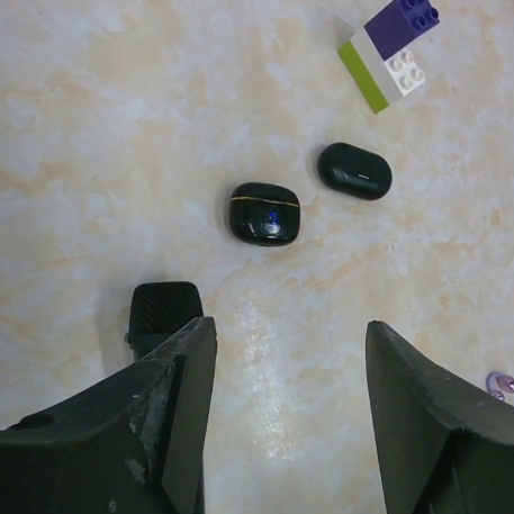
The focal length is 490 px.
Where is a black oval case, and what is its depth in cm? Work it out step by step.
Position in the image: (353, 169)
Edge pixels: (347, 193), (362, 150)
Apparent span = √((362 - 347)² + (193 - 150)²) = 46 px
True span ≈ 3.7 cm
Depth = focal length · true span / apparent span = 490 · 3.7 / 46 = 39.4 cm
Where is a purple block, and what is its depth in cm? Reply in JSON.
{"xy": [393, 28], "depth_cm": 36.5}
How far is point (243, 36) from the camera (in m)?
0.377
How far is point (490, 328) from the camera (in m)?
0.466
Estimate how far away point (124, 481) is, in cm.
6.9
